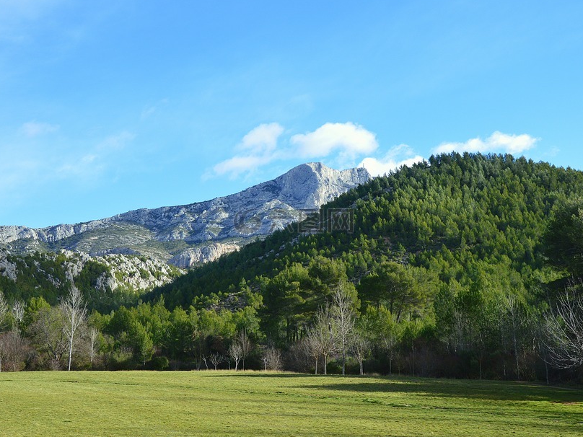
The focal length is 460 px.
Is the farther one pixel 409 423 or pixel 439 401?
pixel 439 401

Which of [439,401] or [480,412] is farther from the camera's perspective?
[439,401]

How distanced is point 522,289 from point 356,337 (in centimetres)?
3739

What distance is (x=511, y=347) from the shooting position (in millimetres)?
54731

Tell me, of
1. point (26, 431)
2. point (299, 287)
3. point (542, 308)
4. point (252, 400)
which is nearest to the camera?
point (26, 431)

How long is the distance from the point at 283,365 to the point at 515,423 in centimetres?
4917

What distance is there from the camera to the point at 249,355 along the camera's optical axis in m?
74.1

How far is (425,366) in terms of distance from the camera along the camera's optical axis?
5633 centimetres

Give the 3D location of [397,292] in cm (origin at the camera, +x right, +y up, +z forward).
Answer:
(1767, -1234, 7691)

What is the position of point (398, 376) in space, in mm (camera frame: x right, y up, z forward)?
(11704, -17333, 50538)

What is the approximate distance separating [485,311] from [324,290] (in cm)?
2270

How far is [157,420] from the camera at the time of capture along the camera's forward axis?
64.2 ft

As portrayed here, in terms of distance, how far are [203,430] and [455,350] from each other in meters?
48.2

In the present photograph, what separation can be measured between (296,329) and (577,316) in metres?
43.8

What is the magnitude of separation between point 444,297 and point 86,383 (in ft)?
160

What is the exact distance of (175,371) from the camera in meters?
61.7

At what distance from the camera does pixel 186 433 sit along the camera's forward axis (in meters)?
16.9

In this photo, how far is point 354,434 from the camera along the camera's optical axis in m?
17.0

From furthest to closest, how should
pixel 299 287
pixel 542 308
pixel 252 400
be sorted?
pixel 299 287 → pixel 542 308 → pixel 252 400

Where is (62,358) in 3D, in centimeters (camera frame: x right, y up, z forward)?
(-3636, -2222, 7374)

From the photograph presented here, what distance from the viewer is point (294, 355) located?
65.2 m

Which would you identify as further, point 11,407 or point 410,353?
point 410,353

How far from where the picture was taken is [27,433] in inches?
659
